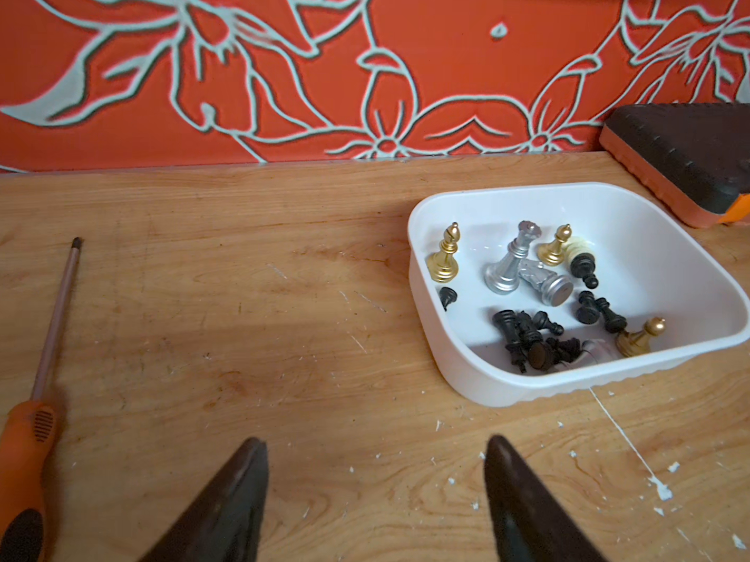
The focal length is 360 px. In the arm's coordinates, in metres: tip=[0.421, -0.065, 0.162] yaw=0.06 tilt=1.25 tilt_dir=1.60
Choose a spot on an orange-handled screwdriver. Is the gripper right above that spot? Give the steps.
Orange-handled screwdriver: at (20, 439)
Spot straight below the gripper: (349, 545)
Offset right in the image ≈ -0.184 m
Offset up in the image ≈ 0.039 m
Image right, in the arm's axes = (cos(yaw), sin(yaw)) = (cos(0.06), sin(0.06)) = (0.998, 0.060)
Image up, in the arm's axes = (-sin(yaw), cos(yaw)) = (-0.060, 0.998)
Move = offset right * image right + offset up * image up = -0.184 * (0.998, 0.060) + 0.039 * (-0.060, 0.998) = (-0.186, 0.028) m
New position = tip + move = (0.421, -0.065) + (-0.186, 0.028) = (0.235, -0.037) m
Length of the move = sqrt((-0.186)^2 + 0.028^2) = 0.188 m
Lined up (within 0.02 m)? 0.188 >= 0.02, so no
